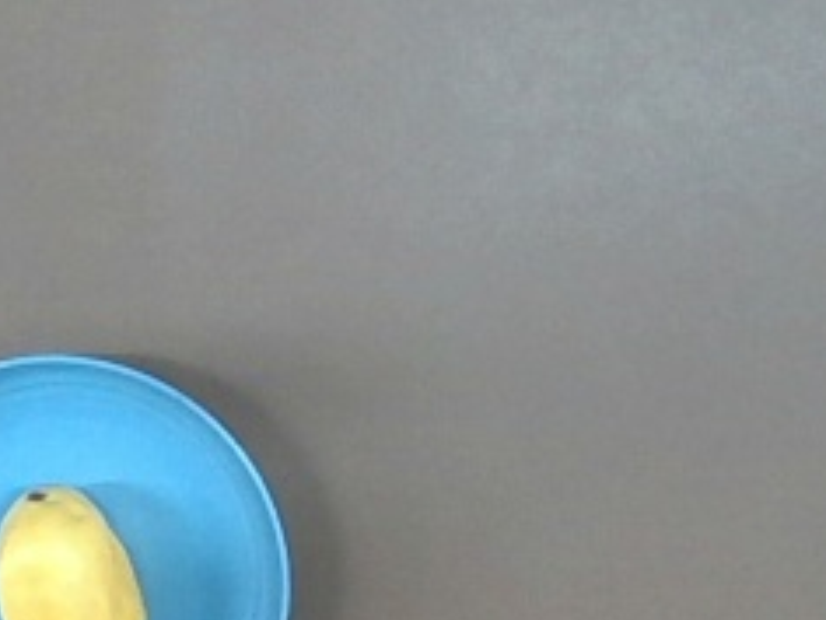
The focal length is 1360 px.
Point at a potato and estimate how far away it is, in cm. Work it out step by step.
Pixel: (64, 597)
Edges: (0, 617), (136, 572)
Size in the image = √((136 − 0)² + (617 − 572)²) = 143 px
Physical size ≈ 5.6 cm
Distance from the camera = focal length × physical size / size in the image = 1360 × 5.6 / 143 = 53.3 cm
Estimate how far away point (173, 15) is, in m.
0.564
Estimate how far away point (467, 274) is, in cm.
57.8
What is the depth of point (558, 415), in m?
0.586
